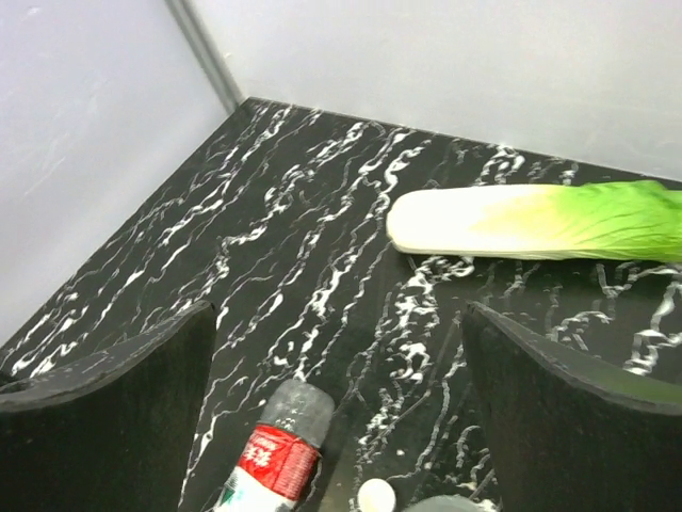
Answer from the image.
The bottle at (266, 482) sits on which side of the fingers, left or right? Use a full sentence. Horizontally, the bottle at (266, 482) is offset from the gripper to the left.
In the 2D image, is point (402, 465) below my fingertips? Yes.
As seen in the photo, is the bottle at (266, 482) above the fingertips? No.
